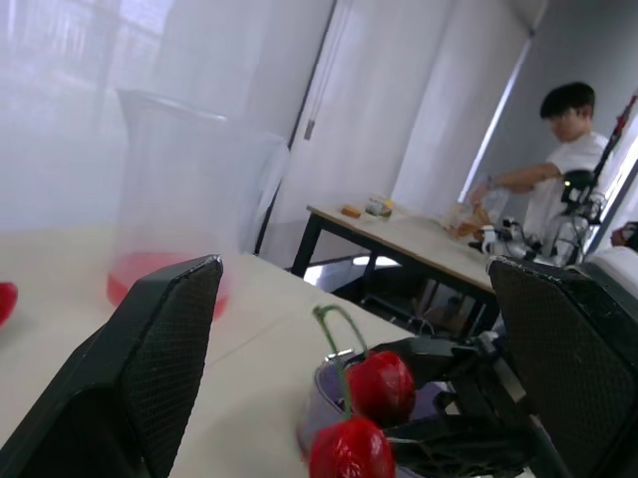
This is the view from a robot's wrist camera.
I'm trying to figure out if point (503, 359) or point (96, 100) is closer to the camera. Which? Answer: point (503, 359)
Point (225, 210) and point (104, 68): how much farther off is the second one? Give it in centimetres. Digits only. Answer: 26.7
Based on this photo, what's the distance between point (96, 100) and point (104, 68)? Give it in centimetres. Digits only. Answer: 6.2
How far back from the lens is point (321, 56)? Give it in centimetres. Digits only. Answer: 132.6
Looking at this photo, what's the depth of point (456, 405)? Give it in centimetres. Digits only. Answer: 19.0
